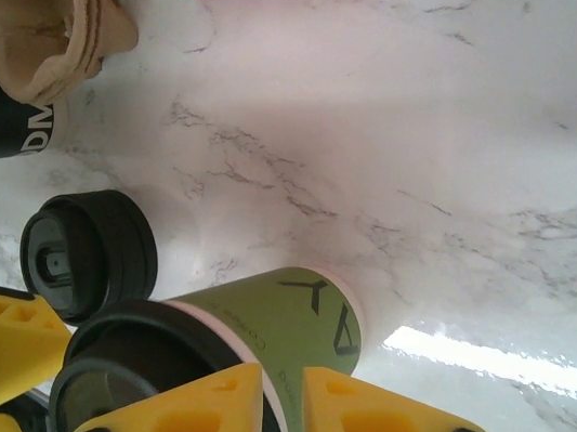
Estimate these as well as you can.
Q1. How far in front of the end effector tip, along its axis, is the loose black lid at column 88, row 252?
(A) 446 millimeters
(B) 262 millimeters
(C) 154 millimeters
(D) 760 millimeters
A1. (C) 154 millimeters

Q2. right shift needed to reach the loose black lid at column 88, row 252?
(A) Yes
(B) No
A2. (B) No

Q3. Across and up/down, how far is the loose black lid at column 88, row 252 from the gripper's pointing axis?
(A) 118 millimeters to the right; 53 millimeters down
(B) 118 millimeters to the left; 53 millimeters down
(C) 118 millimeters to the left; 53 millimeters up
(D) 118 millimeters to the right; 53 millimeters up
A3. (B) 118 millimeters to the left; 53 millimeters down

